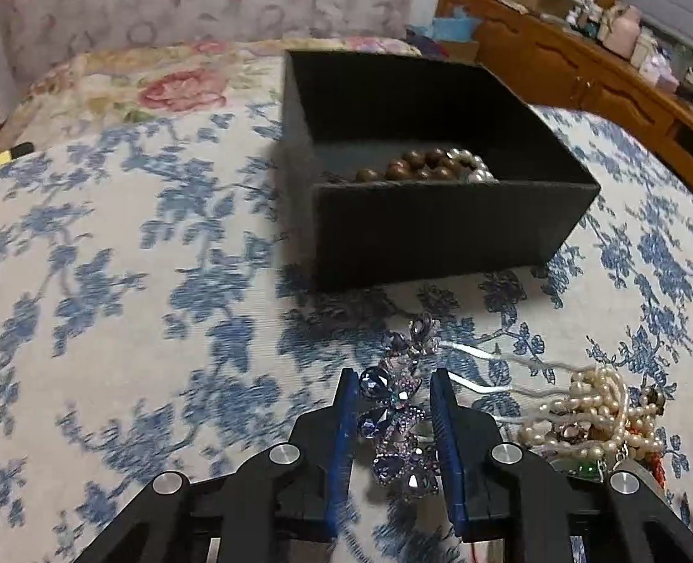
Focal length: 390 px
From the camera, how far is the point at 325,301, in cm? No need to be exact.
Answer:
16 centimetres from the camera.
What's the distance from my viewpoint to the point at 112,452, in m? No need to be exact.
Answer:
About 0.11 metres from the camera.
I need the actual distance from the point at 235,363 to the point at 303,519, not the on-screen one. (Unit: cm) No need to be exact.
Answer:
About 8 centimetres, straight-line.
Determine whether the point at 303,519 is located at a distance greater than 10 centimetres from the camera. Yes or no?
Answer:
No.
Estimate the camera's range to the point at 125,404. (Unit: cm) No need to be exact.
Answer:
The depth is 12 centimetres.
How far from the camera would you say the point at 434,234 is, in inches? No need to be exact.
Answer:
6 inches, roughly.
